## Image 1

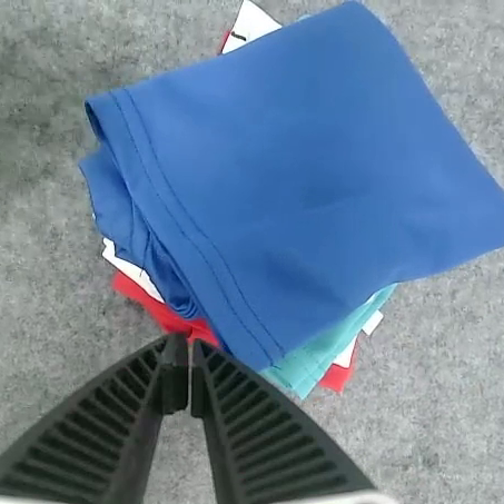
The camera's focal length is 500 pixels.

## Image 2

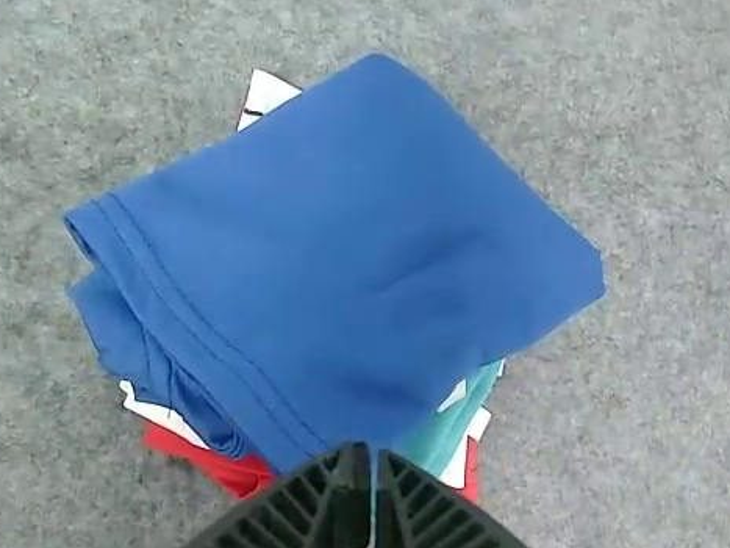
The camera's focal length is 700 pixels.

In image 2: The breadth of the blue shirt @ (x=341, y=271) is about 17.5 centimetres.
